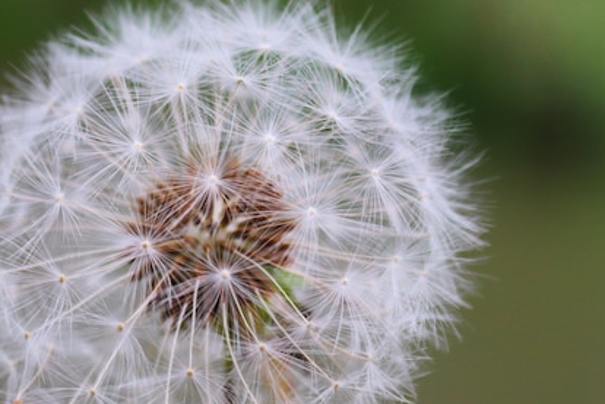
depth of the brown seed head center at [211, 242] - 12.9 centimetres
true width of the brown seed head center at [211, 242] - 1.3 centimetres
